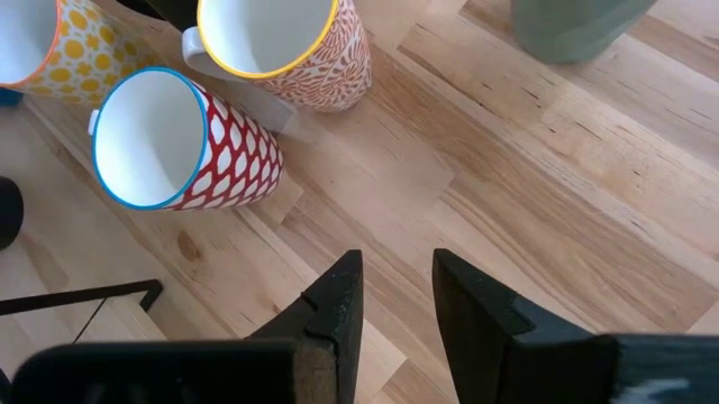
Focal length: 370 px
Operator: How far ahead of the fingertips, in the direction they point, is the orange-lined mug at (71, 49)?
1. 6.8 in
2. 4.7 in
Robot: 1
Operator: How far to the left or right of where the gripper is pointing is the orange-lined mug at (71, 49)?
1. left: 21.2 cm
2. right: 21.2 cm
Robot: 1
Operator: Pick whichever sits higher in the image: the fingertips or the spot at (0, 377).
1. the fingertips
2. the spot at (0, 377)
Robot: 1
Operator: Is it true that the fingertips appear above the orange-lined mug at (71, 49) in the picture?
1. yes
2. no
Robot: 2
